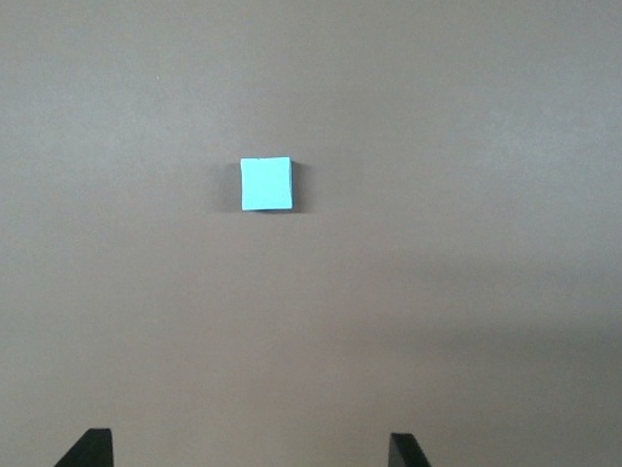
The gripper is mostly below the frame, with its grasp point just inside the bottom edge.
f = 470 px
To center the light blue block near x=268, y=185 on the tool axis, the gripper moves 0.006 meters to the left and 0.143 meters up.
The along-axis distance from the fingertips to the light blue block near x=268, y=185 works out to 0.414 meters.
